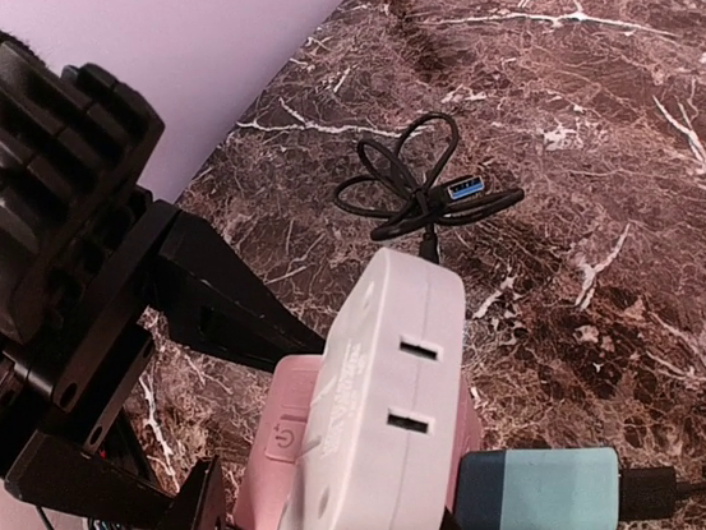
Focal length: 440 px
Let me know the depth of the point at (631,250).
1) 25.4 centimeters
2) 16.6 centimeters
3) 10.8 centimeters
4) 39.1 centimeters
1) 25.4 centimeters
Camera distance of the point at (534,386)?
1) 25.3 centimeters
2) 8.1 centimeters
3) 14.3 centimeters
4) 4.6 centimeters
1) 25.3 centimeters
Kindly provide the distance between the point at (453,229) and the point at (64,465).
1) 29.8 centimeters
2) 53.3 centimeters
1) 29.8 centimeters
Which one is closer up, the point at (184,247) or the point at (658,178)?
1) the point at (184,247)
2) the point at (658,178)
1) the point at (184,247)
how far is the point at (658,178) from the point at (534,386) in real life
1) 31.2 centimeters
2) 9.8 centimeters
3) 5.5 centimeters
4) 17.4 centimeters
4) 17.4 centimeters
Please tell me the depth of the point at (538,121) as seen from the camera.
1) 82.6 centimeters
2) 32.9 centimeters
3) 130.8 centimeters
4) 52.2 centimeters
2) 32.9 centimeters
